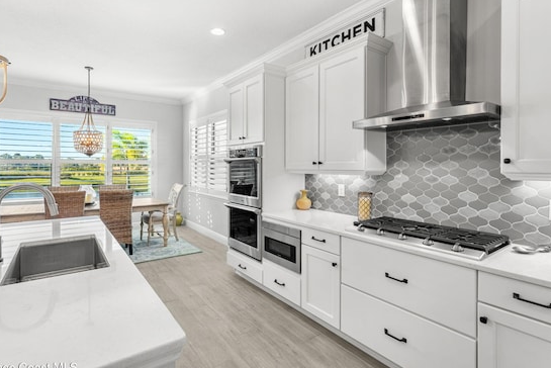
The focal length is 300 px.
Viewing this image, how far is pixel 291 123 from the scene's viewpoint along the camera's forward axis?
321cm

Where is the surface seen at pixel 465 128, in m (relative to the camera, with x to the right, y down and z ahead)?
(1.34, -0.39, 2.18)

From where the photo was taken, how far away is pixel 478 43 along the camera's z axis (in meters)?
2.09

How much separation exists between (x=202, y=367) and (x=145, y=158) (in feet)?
17.2

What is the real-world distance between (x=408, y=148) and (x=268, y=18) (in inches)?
75.3

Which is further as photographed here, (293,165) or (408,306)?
(293,165)

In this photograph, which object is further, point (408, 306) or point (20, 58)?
point (20, 58)

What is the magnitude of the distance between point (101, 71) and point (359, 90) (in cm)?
419

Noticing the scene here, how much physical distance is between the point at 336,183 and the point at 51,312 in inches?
104

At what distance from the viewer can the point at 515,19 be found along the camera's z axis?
1672 millimetres

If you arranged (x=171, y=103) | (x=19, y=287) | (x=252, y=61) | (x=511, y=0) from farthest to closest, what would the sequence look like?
1. (x=171, y=103)
2. (x=252, y=61)
3. (x=511, y=0)
4. (x=19, y=287)

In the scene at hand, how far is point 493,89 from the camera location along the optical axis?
203cm

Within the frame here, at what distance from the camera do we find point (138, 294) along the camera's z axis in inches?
40.7

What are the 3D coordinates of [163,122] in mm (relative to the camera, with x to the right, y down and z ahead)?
(-2508, -1367, 6611)

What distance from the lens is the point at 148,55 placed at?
4.01 meters

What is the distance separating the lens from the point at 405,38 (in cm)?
225

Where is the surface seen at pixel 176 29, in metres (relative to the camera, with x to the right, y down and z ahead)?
(-1.11, -1.72, 3.28)

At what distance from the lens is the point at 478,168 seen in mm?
2130

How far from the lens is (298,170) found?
10.3 feet

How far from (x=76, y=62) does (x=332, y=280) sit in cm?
456

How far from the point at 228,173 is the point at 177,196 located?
85.2 inches

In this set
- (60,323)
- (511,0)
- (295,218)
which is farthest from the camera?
(295,218)

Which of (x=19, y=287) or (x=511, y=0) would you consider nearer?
(x=19, y=287)
